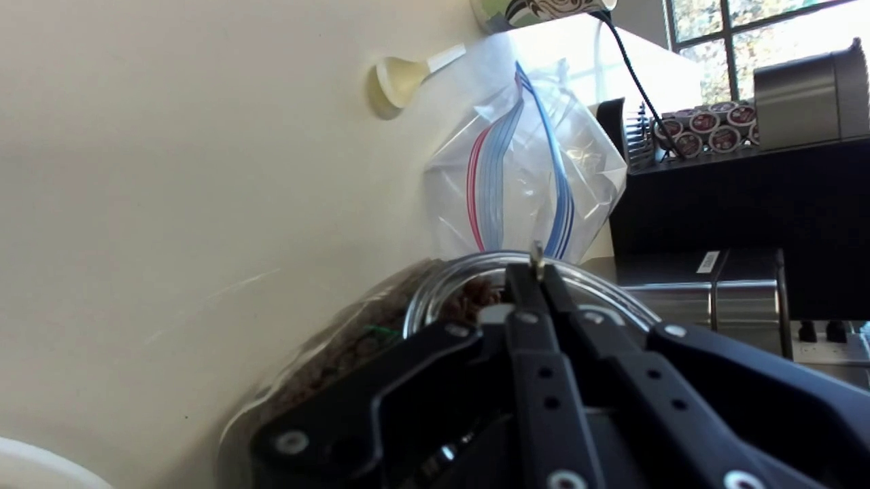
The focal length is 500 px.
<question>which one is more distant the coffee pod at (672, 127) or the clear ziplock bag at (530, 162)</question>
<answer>the coffee pod</answer>
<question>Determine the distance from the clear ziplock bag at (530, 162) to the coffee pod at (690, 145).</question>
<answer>0.728 metres</answer>
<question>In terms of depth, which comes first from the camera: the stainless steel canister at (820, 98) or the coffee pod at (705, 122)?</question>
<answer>the stainless steel canister</answer>
